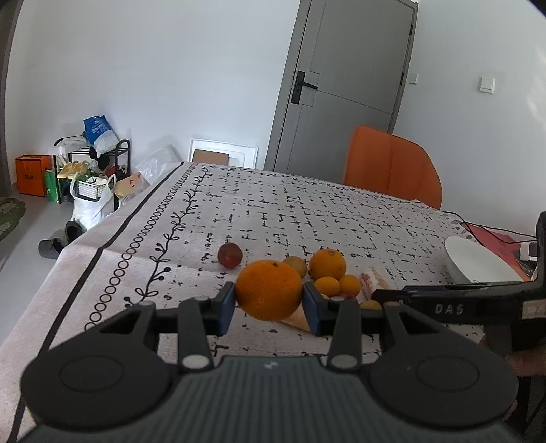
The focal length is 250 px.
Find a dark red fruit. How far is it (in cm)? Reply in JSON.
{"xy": [229, 255], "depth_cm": 23.6}
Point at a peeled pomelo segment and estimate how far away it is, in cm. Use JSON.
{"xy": [374, 280], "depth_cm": 24.5}
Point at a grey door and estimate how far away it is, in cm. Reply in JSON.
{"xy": [345, 92], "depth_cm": 152.3}
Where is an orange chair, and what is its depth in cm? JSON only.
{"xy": [392, 167], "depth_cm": 85.6}
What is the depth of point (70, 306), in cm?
15.0
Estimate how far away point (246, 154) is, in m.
1.684
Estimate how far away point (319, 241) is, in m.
0.317
